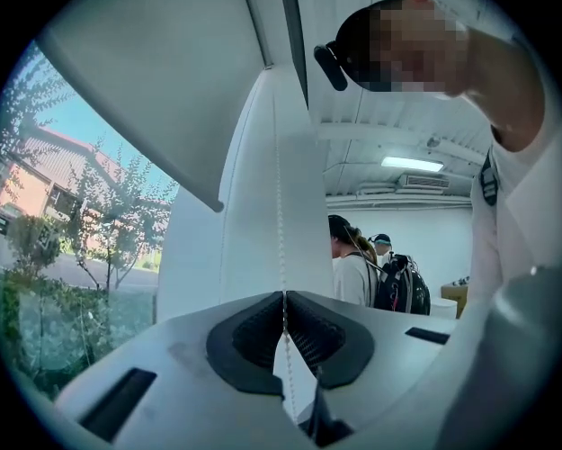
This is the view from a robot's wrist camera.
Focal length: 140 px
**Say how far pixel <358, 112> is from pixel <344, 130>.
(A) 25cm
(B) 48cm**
A

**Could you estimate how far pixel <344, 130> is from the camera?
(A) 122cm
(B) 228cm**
A

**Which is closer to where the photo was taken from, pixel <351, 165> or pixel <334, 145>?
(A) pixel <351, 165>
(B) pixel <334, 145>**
B

